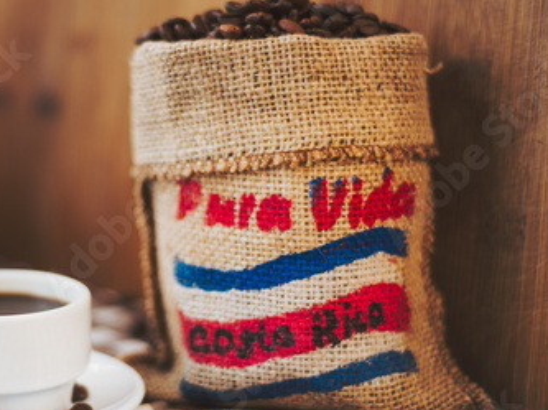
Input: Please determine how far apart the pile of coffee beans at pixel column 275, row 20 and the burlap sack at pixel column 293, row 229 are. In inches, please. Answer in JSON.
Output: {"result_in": 3.5}
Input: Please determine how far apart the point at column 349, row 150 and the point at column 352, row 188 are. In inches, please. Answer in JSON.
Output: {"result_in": 0.6}
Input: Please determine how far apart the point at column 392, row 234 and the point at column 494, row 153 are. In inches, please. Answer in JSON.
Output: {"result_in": 2.6}
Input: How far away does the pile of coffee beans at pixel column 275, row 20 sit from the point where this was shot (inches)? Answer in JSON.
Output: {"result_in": 19.0}
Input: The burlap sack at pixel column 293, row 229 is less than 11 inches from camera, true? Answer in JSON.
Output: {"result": false}
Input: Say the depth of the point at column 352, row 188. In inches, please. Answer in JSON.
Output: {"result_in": 18.3}
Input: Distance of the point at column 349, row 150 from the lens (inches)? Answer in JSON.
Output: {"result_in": 18.3}
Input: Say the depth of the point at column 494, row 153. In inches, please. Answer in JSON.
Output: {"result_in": 19.7}
